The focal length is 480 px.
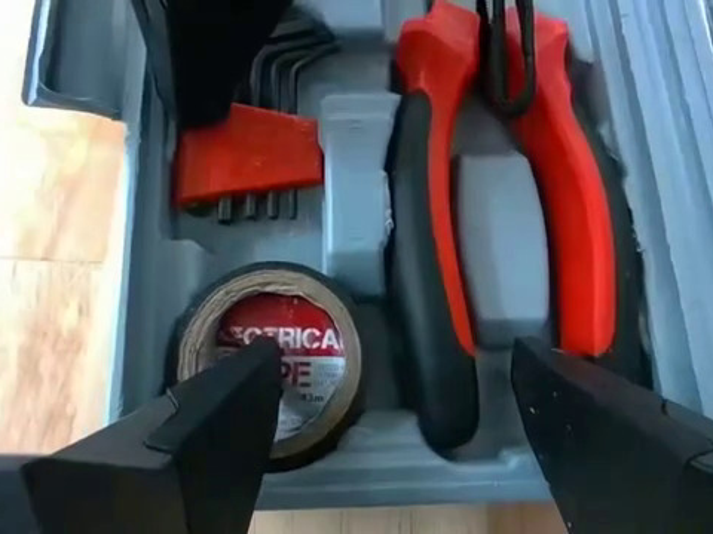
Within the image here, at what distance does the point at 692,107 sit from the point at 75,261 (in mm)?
156

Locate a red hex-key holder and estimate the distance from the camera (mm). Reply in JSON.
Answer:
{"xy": [248, 159], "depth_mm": 111}

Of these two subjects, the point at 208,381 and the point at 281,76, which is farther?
the point at 281,76

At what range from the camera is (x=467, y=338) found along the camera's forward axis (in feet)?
0.315

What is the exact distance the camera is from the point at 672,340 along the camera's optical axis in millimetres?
101

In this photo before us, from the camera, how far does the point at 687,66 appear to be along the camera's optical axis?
0.115 m

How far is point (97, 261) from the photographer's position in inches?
4.85

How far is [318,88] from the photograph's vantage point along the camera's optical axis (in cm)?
12.2

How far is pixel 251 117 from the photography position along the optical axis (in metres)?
0.113

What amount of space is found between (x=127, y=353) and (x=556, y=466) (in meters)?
0.084

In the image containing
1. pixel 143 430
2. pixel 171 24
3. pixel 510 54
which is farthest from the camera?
pixel 510 54

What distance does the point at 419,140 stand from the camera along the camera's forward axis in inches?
4.13

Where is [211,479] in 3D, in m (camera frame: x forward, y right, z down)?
(0.067, -0.020, 0.030)

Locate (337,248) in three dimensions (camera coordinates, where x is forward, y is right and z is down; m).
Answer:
(0.100, -0.004, -0.004)

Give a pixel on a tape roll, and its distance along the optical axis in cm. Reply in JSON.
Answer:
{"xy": [277, 353], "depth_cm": 10.0}

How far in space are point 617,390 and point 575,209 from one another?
4.3 centimetres

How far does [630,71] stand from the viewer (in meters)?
0.116

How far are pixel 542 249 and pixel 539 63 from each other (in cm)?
4.5

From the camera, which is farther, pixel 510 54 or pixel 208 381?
pixel 510 54
